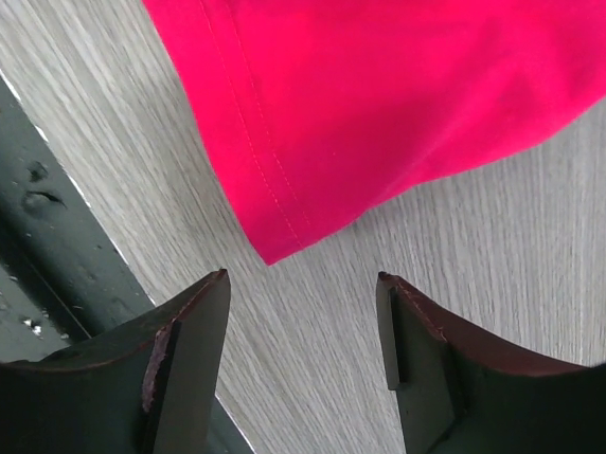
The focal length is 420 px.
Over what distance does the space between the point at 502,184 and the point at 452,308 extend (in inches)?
2.67

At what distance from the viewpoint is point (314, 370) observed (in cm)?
21.5

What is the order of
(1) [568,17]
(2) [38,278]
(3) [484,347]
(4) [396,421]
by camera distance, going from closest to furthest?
1. (3) [484,347]
2. (1) [568,17]
3. (2) [38,278]
4. (4) [396,421]

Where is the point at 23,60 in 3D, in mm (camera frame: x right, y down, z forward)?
(-89, -53, 133)

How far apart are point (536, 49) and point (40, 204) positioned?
0.19 meters

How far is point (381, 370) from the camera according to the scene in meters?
0.22

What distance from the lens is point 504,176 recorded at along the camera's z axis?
6.91 inches

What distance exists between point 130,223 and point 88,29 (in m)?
0.07

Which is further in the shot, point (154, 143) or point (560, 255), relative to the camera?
point (560, 255)

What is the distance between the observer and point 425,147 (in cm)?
14.3

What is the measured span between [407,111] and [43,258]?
0.532 feet

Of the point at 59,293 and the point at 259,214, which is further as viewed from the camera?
the point at 59,293

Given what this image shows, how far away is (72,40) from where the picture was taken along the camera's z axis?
0.13 metres

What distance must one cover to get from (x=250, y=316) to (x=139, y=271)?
0.05 metres

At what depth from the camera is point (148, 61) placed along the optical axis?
0.14 metres

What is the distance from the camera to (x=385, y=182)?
0.15 meters

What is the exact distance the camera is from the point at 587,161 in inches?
6.98

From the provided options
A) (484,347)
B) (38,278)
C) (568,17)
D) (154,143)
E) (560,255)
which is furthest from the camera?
(560,255)

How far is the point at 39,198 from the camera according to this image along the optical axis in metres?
0.17

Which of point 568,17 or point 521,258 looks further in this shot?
point 521,258

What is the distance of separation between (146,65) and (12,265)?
101 millimetres

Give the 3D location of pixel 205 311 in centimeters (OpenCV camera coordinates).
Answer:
(-2.7, 2.3, 11.4)

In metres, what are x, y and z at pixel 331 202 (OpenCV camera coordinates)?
(0.010, -0.009, 0.151)
